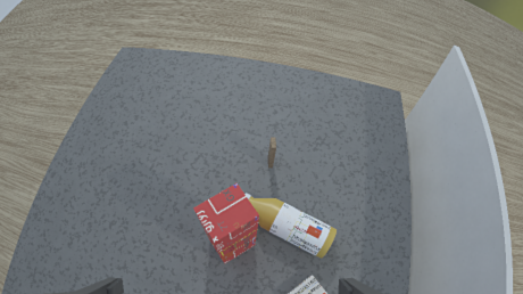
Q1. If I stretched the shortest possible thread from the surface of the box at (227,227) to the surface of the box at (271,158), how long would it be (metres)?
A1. 0.152

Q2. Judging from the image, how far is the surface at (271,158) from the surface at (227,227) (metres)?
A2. 0.279

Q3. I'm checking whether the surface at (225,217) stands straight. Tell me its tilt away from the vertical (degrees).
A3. 90

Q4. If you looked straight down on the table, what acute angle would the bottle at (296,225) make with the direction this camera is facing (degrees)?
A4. 66

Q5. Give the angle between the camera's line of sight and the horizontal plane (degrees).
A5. 58

